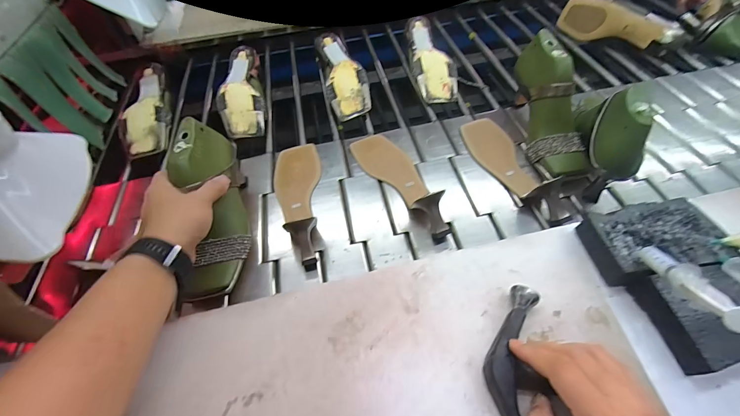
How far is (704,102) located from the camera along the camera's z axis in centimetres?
59.1

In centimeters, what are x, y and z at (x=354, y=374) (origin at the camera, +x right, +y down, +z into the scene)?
(-1.5, 16.3, 31.4)

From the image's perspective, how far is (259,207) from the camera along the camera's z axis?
0.51 metres

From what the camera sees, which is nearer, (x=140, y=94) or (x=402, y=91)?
(x=140, y=94)

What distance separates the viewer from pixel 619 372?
0.26m

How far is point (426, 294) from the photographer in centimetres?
35.5

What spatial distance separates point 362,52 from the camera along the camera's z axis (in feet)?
2.82

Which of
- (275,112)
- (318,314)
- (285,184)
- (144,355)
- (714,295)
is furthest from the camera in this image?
(275,112)

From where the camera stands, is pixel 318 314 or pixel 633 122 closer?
pixel 318 314

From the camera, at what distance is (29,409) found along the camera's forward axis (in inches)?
8.10

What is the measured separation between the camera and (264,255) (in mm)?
463

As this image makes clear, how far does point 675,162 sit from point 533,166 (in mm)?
224

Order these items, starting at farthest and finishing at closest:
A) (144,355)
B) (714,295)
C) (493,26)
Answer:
(493,26), (144,355), (714,295)

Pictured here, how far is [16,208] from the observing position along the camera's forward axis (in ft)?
1.00

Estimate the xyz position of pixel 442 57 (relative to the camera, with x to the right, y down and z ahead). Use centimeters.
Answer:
(14.5, -30.2, 64.0)

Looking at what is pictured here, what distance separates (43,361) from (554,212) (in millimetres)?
547

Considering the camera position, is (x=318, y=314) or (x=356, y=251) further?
(x=356, y=251)

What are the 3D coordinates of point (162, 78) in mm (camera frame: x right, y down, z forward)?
(-423, -264, 652)

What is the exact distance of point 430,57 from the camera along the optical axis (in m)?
0.63

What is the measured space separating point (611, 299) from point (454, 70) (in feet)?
1.59

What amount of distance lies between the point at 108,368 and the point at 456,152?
51.9 centimetres

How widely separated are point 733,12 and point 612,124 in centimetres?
56.0

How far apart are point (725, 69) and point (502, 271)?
29.38 inches
